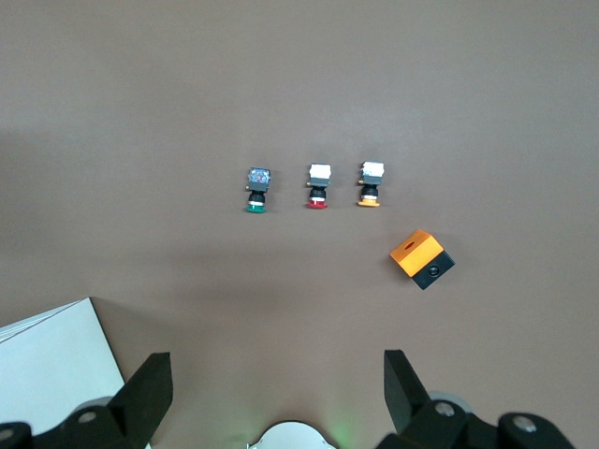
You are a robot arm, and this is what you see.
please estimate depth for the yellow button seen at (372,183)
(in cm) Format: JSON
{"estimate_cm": 63.9}
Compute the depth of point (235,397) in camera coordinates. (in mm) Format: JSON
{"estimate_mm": 727}
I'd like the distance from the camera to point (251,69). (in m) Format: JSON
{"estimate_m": 0.641}
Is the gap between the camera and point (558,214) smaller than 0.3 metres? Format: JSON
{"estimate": false}
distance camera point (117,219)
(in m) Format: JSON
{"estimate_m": 0.683}
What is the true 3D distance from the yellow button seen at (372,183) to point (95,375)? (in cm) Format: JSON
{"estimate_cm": 60.2}
